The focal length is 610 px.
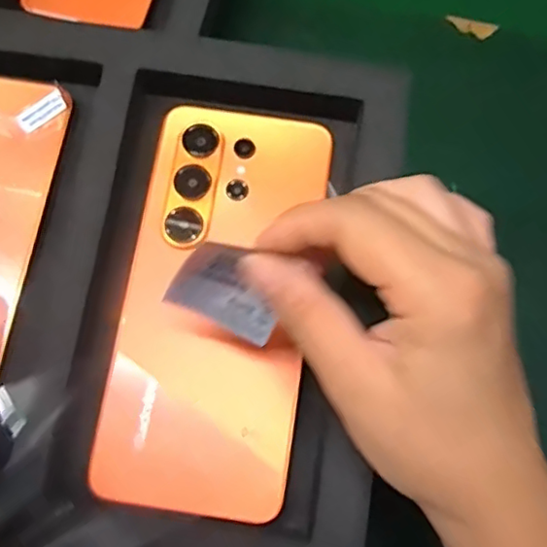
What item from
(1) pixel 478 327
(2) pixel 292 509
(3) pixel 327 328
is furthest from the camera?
(2) pixel 292 509

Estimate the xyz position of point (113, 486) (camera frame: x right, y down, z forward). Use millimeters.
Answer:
(-63, 83, 237)

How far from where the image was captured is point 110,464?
239 mm

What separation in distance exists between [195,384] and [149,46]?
15.0cm

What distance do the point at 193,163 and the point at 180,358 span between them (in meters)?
0.085

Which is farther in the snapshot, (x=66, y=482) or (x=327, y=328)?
(x=66, y=482)

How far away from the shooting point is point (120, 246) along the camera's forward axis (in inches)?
9.88

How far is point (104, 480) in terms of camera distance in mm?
237

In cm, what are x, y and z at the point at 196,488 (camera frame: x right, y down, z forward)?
(-3.0, 8.5, 23.9)

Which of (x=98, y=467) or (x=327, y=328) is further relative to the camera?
(x=98, y=467)

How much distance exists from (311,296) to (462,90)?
0.283 metres

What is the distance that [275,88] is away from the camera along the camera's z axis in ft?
0.871

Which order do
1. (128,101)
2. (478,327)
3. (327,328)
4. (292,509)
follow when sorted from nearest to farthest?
(478,327) < (327,328) < (292,509) < (128,101)

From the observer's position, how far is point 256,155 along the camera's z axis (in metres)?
0.271

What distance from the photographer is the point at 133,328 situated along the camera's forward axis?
0.252 m

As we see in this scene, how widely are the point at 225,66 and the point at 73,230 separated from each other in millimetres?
98

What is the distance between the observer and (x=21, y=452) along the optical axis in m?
0.218

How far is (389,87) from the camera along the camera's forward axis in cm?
26.8

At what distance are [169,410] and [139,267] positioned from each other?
0.060 meters

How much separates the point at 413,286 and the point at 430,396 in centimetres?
3.2

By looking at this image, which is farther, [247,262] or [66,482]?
[66,482]

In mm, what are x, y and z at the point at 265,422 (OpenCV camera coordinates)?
(-3, 60, 246)

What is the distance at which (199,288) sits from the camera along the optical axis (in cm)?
21.2
